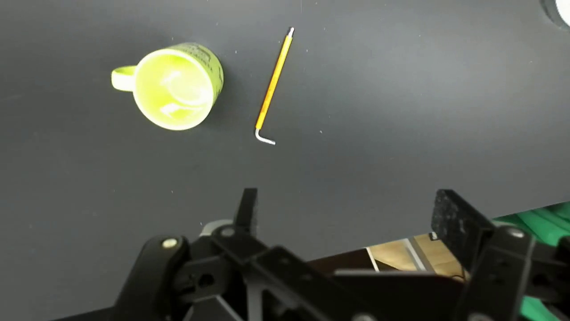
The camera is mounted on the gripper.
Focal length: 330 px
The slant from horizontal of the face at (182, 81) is 4 deg.
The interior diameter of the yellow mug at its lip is 3.1 in.
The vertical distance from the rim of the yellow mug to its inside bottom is 3.5 in.
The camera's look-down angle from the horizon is 64 deg.
